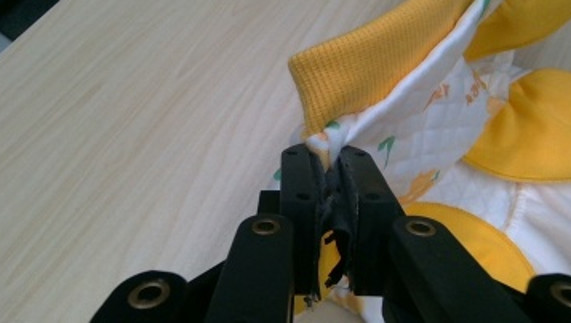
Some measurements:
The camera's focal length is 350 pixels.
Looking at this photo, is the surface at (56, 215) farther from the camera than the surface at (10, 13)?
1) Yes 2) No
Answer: 2)
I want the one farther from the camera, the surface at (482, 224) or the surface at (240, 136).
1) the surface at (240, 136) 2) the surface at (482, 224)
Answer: 1)
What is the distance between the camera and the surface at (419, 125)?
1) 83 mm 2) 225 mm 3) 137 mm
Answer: 3)
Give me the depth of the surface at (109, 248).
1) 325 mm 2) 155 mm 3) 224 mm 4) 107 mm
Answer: 3)
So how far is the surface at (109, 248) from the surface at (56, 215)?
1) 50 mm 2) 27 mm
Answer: 1)
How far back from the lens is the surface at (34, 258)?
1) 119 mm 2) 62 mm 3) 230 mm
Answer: 3)
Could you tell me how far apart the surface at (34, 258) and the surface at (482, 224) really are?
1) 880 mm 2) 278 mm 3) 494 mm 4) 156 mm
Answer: 2)
